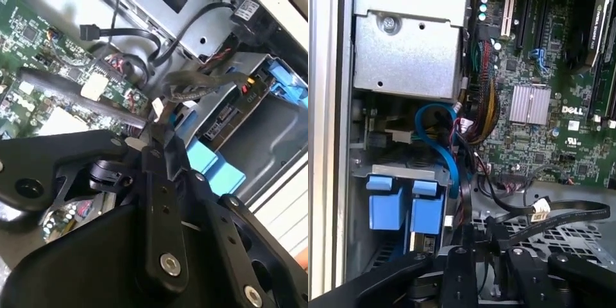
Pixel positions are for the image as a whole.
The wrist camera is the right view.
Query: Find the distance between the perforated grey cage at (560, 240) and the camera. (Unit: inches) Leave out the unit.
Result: 11.7
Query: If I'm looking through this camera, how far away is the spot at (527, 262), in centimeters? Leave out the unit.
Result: 10.2
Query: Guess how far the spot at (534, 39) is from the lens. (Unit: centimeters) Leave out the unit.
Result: 28.9
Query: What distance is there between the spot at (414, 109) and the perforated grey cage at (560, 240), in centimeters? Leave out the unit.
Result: 22.5
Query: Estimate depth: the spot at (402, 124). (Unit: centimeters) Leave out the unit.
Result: 23.9
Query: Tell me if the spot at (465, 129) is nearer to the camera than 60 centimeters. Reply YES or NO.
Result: YES
